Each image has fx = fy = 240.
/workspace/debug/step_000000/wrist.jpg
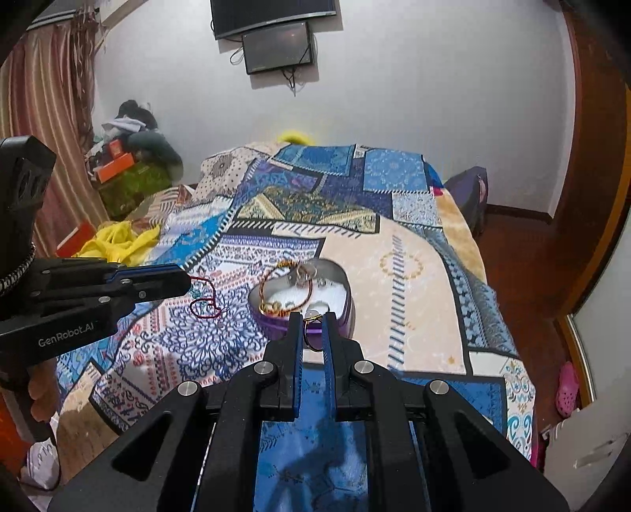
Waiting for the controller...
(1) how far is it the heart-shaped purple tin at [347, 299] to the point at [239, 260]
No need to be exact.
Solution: 19 centimetres.
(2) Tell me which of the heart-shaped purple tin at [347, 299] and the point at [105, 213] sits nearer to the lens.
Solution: The heart-shaped purple tin at [347, 299].
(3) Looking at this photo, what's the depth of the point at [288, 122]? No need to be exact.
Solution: 133 centimetres.
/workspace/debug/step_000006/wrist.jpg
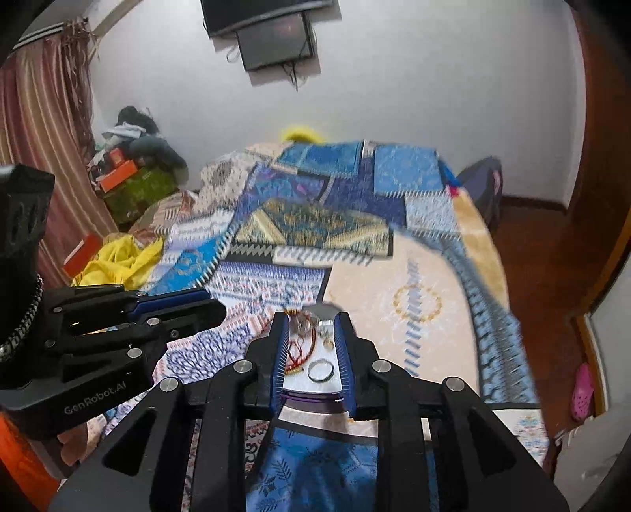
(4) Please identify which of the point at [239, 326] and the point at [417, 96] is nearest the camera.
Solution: The point at [239, 326].
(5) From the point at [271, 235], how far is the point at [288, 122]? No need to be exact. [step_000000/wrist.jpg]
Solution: 126 centimetres.
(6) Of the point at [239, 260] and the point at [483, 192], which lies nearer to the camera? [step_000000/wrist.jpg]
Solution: The point at [239, 260].
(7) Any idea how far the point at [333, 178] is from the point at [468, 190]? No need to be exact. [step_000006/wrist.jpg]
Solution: 92 centimetres.
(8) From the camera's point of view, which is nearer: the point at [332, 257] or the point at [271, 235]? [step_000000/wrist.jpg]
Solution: The point at [332, 257].
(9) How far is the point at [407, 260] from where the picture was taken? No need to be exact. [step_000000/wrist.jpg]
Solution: 28 centimetres.
